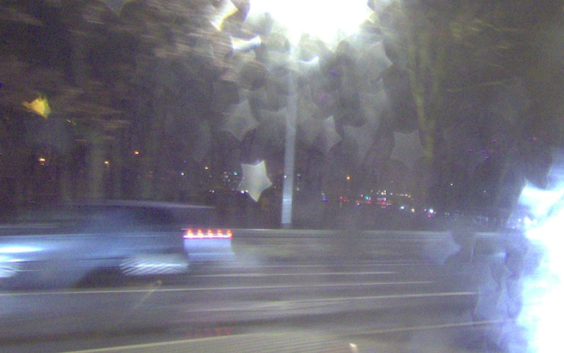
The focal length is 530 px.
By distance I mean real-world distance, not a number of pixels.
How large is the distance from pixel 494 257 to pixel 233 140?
9.92 metres

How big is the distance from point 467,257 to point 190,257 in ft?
27.2

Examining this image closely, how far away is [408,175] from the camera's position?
1873 cm

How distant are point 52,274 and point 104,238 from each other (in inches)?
42.0

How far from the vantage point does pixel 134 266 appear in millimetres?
9697

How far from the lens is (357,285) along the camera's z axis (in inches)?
350

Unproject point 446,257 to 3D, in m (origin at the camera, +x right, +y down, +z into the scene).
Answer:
(4.62, 2.18, 14.21)

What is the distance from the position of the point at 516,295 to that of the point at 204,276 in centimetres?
549

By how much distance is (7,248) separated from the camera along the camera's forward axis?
922 cm

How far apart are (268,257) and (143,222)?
2472 mm

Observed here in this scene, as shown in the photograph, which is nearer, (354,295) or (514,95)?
(354,295)

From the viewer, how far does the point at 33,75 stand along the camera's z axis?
51.5 ft

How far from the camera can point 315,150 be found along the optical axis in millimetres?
29246

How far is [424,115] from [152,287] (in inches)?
493

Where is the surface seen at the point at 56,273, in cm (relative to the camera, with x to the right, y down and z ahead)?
(-381, 161, 947)

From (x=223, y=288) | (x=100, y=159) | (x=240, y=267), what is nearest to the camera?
(x=223, y=288)

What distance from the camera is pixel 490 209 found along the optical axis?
802 inches

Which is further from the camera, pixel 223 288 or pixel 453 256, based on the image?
pixel 453 256

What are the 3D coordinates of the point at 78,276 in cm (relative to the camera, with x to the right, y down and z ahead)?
(-346, 167, 948)

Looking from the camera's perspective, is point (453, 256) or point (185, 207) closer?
point (185, 207)

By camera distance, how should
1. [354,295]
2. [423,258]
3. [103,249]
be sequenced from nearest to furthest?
[354,295], [103,249], [423,258]

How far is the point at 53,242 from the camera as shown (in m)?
9.32

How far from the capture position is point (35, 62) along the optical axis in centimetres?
1670
